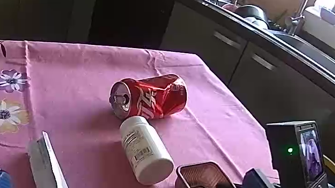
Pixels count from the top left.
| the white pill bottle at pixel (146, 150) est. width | 4.4 cm |
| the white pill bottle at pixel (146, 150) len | 8.6 cm |
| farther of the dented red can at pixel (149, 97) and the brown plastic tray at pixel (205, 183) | the dented red can |
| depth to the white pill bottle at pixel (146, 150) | 31.2 cm |
